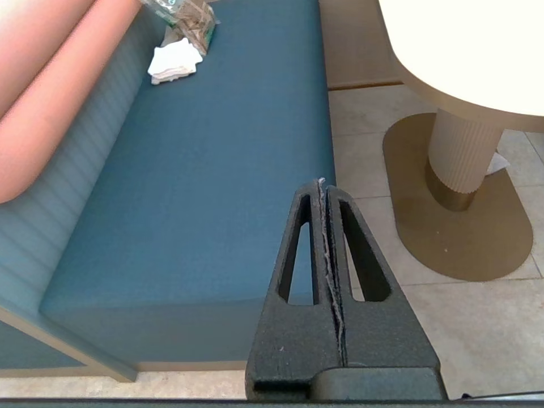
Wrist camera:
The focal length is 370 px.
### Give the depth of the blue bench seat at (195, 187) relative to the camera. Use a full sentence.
Looking through the camera, the blue bench seat at (195, 187) is about 74.0 cm away.

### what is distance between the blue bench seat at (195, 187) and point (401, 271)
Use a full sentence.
Taking depth into account, the blue bench seat at (195, 187) and point (401, 271) are 65.0 cm apart.

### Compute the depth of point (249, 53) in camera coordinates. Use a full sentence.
The range from the camera to point (249, 53) is 104.2 cm.

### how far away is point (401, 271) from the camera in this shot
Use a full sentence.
The range from the camera to point (401, 271) is 104.5 cm.

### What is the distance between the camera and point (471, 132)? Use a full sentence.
From the lens, point (471, 132) is about 92.3 cm away.

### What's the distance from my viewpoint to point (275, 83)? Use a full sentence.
The z-distance from the camera to point (275, 83) is 92.5 cm.

